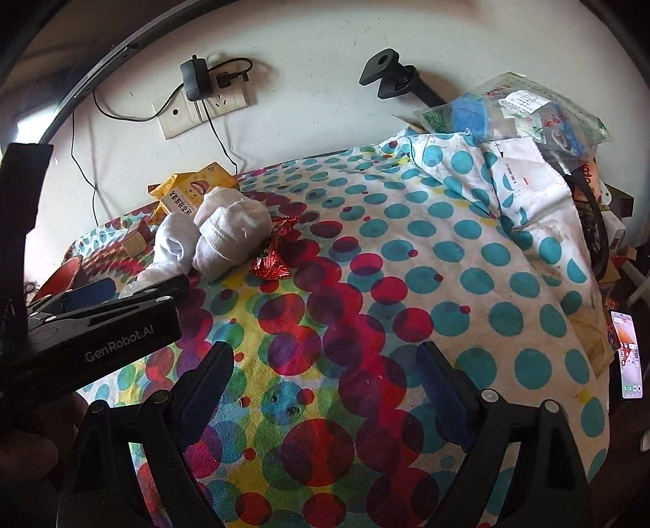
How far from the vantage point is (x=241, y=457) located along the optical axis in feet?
0.32

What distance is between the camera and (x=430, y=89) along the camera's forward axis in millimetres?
273

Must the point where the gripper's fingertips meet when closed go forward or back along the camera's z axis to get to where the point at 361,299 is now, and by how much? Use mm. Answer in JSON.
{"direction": "forward", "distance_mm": 26}

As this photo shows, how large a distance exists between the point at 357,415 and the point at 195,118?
0.47 meters

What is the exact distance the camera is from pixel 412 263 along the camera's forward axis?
16.8cm

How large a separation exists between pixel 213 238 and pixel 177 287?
1.81 inches

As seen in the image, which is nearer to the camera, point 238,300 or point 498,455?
point 498,455

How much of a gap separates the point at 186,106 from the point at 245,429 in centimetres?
46.2

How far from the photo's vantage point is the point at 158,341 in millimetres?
91

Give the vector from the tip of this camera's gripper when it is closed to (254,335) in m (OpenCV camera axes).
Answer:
(-0.045, 0.001, 0.022)

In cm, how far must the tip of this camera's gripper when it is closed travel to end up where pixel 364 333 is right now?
2.4

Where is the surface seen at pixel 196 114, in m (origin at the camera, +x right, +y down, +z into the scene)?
(-0.217, -0.274, 0.322)

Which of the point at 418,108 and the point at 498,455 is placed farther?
the point at 418,108

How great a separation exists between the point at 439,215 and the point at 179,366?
0.24m

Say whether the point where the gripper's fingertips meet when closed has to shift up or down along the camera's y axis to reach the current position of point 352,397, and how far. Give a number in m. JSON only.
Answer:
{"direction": "down", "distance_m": 0.023}

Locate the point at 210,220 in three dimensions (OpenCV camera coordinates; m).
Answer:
(-0.086, -0.041, 0.172)

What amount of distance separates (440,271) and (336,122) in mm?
330

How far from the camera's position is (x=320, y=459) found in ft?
0.30

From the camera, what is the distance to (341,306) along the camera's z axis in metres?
0.15

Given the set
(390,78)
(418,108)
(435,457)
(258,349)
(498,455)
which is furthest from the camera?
(418,108)

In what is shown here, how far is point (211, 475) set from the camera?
8.9 centimetres

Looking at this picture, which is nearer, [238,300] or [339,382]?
[339,382]

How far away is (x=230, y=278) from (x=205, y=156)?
320 mm

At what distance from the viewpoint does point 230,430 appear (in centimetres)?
10.8

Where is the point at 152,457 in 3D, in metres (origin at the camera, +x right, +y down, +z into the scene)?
(-0.044, 0.046, 0.040)

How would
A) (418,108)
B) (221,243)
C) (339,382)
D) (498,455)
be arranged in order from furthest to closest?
1. (418,108)
2. (221,243)
3. (339,382)
4. (498,455)

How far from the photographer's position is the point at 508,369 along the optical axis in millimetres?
98
